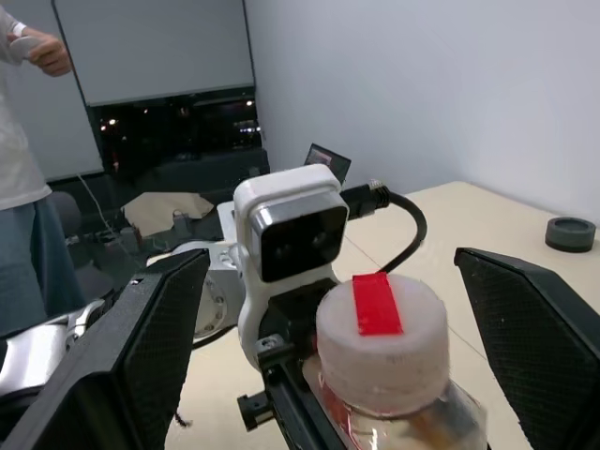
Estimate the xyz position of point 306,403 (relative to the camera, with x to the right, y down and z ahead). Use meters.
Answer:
(0.003, 0.059, 0.123)

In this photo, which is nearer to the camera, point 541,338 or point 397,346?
point 541,338

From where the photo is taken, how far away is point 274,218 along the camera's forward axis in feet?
0.479

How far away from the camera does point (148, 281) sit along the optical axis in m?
0.076

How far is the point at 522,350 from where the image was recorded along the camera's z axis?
2.97 inches

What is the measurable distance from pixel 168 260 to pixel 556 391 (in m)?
0.086

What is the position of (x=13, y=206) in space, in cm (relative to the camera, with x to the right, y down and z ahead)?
(-68.4, -4.8, 88.1)

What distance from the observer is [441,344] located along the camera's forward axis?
0.097 m

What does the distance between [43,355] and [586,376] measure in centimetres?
28.5

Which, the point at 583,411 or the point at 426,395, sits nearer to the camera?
the point at 583,411

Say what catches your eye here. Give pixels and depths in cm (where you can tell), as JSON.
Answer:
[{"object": "white screw cap", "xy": [380, 348], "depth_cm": 9.4}, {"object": "person", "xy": [23, 187]}]

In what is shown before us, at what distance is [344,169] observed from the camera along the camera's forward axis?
91.8 centimetres

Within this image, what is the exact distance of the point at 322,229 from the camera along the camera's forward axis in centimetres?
15.9

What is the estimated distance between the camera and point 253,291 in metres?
0.174

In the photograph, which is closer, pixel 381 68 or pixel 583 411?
pixel 583 411

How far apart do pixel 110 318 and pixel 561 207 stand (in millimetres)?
753

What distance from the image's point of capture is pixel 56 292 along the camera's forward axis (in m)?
0.916

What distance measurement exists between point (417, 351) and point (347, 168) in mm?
845
